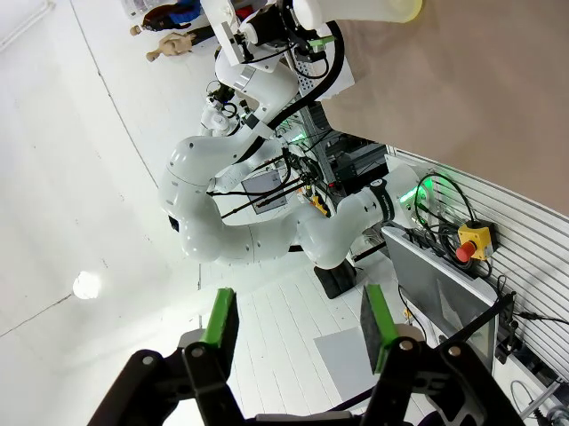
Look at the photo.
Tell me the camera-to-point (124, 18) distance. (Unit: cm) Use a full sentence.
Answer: The distance between the lens and point (124, 18) is 320.4 cm.
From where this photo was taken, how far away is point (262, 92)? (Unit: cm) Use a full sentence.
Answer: The estimated depth of point (262, 92) from the camera is 61.2 cm.
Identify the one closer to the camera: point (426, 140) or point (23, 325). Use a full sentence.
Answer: From the camera's viewpoint, the closer of point (426, 140) and point (23, 325) is point (426, 140).
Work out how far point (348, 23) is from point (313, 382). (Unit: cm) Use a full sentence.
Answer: Taking depth into account, point (348, 23) and point (313, 382) are 260.3 cm apart.
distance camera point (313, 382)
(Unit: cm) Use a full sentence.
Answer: The range from the camera to point (313, 382) is 244.8 cm.
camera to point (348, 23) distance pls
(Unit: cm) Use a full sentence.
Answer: The depth of point (348, 23) is 56.8 cm.
